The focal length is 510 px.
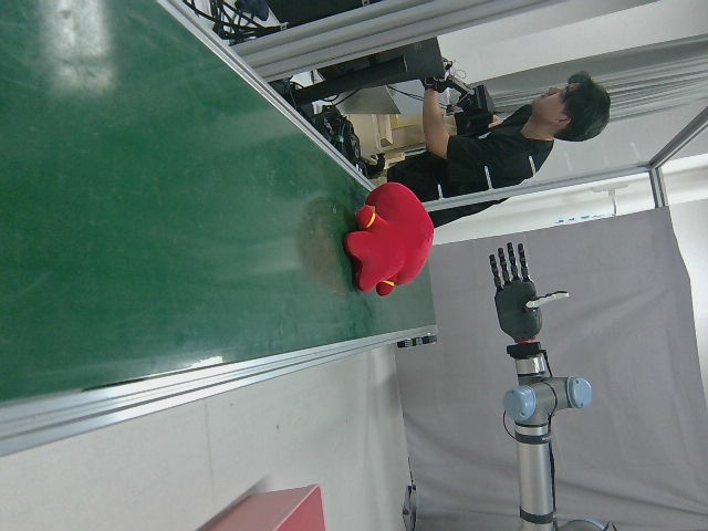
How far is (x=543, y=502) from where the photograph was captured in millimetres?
1195

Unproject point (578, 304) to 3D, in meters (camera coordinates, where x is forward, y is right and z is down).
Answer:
(1.649, 0.718, 0.125)

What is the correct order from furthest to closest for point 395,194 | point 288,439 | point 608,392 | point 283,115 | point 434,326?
1. point 608,392
2. point 434,326
3. point 288,439
4. point 395,194
5. point 283,115

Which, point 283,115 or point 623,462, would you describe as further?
point 623,462

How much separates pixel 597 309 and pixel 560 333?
13.9 centimetres

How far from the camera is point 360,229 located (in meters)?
0.763

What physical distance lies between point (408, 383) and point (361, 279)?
1.166m

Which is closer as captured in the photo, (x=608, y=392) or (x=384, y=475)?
(x=384, y=475)

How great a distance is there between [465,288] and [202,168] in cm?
150.3

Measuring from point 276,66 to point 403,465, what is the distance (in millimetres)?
1420

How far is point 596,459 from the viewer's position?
1608 mm

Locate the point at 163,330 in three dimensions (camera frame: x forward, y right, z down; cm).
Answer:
(30.0, -11.3, 3.8)

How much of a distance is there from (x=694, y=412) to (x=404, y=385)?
35.37 inches

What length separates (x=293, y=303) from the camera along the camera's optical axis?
50.2 centimetres

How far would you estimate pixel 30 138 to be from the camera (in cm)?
22.9

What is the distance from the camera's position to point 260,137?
47.9cm

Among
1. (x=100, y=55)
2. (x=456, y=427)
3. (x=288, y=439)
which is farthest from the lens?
(x=456, y=427)

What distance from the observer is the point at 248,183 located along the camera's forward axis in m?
0.439

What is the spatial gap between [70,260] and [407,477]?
1.698m

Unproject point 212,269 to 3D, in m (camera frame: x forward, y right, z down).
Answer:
(0.363, -0.102, 0.002)

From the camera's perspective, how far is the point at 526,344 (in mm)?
1348

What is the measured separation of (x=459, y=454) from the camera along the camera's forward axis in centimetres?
175.4

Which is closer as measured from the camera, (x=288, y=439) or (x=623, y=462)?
(x=288, y=439)
